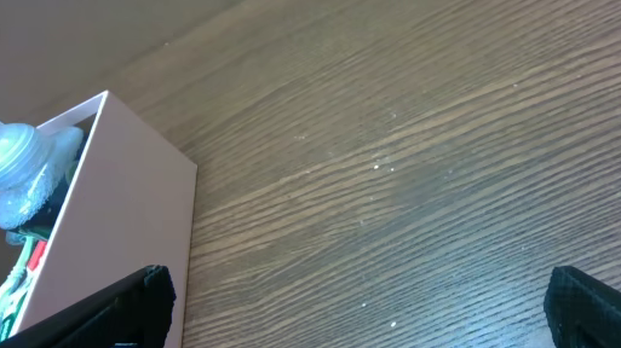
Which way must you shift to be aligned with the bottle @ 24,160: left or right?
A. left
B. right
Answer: A
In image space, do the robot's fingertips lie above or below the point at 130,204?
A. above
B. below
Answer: B
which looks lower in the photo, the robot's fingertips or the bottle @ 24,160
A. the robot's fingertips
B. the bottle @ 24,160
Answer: A
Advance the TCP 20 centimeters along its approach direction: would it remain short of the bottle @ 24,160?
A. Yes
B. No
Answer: B
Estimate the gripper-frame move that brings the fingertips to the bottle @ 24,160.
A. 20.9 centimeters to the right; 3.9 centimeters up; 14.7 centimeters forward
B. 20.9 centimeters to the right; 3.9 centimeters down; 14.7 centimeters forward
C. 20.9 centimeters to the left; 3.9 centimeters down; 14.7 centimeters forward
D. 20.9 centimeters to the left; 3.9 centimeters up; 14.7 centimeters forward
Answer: C
